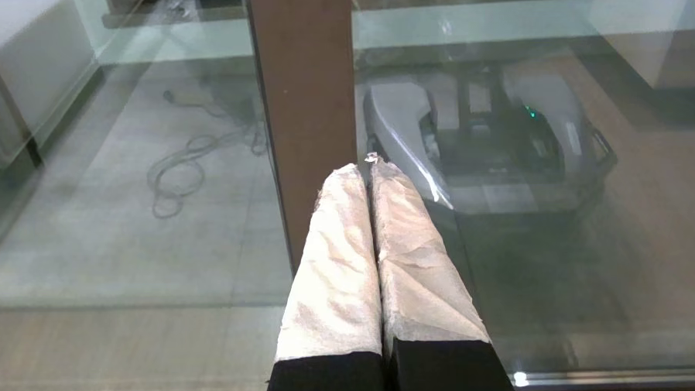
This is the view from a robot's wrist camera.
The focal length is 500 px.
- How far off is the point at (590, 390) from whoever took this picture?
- 36.9 inches.
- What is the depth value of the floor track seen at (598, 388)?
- 36.9 inches.
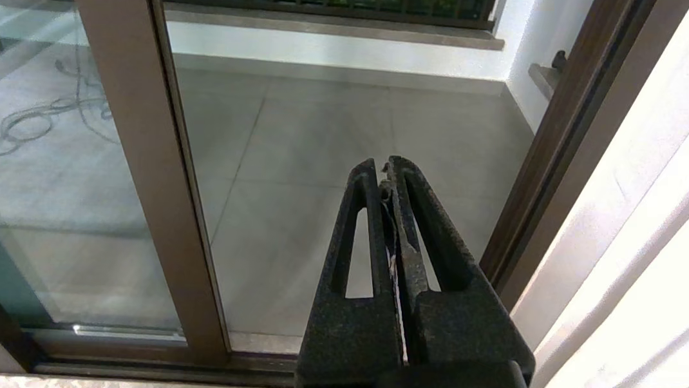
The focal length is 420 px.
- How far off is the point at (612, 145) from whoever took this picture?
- 20.3 inches.
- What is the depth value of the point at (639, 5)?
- 17.2 inches.
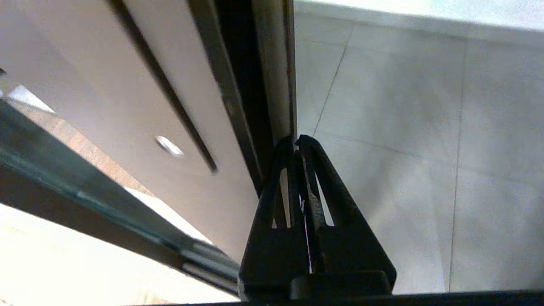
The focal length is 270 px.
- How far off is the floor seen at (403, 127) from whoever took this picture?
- 44.1 inches.
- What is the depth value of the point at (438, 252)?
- 36.0 inches.
